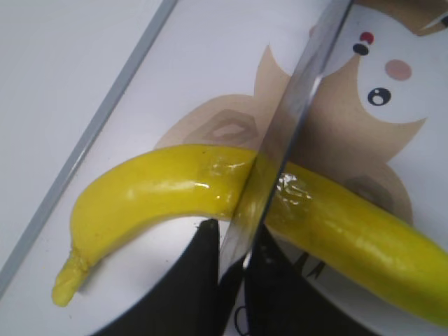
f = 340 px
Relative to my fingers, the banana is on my left.
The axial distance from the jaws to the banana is 1 inch.
